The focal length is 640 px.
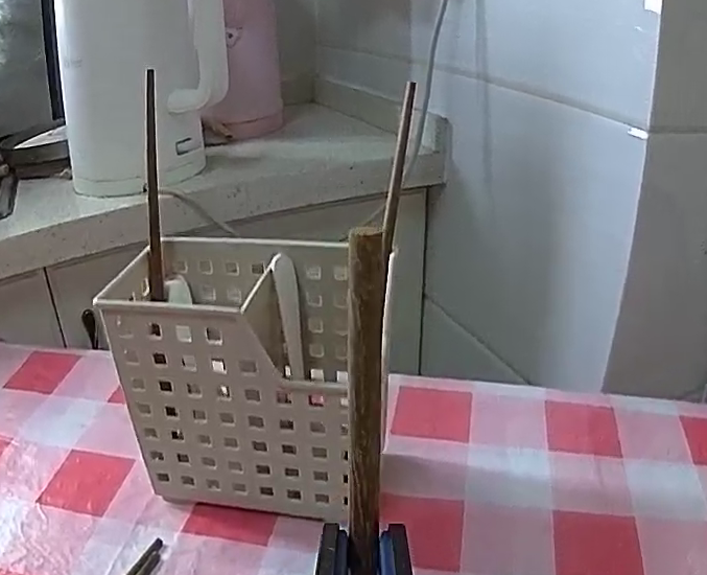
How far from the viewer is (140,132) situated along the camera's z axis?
62.2 cm

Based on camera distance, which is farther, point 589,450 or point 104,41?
point 104,41

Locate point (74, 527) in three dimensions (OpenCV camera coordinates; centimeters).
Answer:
(-18.1, 14.9, 36.6)

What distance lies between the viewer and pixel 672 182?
1.640ft

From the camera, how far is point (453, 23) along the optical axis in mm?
671

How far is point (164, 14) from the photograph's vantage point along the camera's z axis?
0.589m

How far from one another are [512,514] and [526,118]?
1.269ft

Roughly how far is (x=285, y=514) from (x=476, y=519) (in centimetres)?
11.9

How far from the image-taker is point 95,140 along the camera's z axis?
62.5 centimetres

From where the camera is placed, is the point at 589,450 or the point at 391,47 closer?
the point at 589,450

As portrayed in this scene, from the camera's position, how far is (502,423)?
457mm

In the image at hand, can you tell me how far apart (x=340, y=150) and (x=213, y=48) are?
0.713 feet

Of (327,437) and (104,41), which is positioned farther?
(104,41)

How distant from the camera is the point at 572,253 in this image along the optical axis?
0.582m

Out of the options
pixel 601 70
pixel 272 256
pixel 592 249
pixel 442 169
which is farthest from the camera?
pixel 442 169

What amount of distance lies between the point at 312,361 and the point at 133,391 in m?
0.116

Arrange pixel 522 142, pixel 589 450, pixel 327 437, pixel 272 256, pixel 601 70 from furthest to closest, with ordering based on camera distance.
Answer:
pixel 522 142 > pixel 601 70 > pixel 589 450 > pixel 272 256 > pixel 327 437

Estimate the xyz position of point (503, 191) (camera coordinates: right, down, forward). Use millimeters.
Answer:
(157, -103, 663)

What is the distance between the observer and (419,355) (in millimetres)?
907

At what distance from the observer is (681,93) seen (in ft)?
1.521

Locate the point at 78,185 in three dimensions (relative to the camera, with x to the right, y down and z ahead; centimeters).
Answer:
(-29.9, -11.9, 65.9)

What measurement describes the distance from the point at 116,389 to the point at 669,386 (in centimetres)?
55.1

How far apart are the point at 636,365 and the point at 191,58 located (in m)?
0.543
